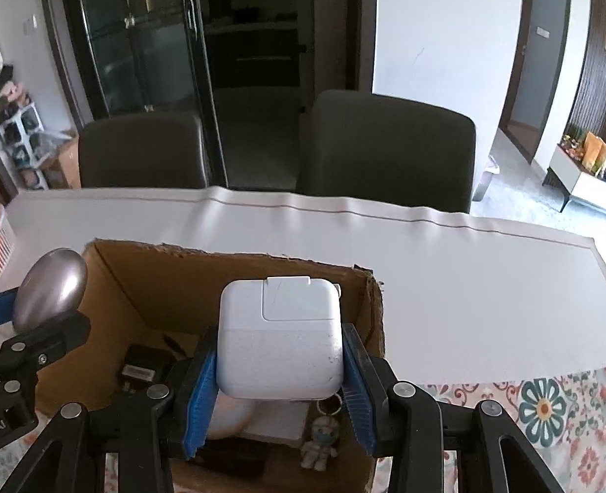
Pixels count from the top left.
Question: which of the small figurine keychain at pixel 320,438 and the white power adapter at pixel 281,339 does the camera see from farther away
[1] the small figurine keychain [2] the white power adapter
Answer: [1] the small figurine keychain

Question: Give me the range from the camera to the point at 320,378.
[1] 20 cm [2] 9 cm [3] 4 cm [4] 2 cm
Answer: [2] 9 cm

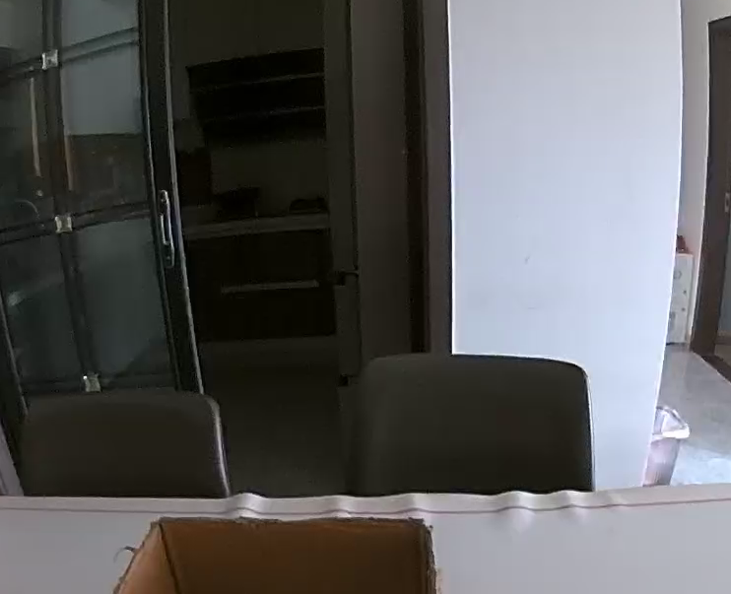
Question: which of the point at 335,243 and the point at 194,521 does the camera see from farther away
[1] the point at 335,243 [2] the point at 194,521
Answer: [1] the point at 335,243

Question: Give me the range from the camera to the point at 581,212.
[1] 84 cm [2] 48 cm [3] 147 cm
Answer: [3] 147 cm

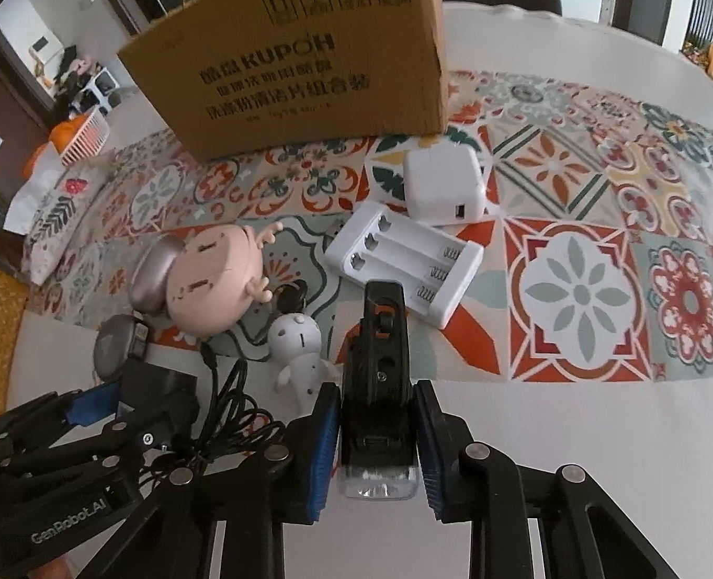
Question: which of the white battery charger at pixel 404,262 and the white figurine at pixel 300,351 does the camera see from farther away
[1] the white battery charger [2] the white figurine
Answer: [1] the white battery charger

Question: Give me the range from the camera to the patterned mat at pixel 579,283.
[1] 22 cm [2] 15 cm [3] 10 cm [4] 33 cm
Answer: [2] 15 cm

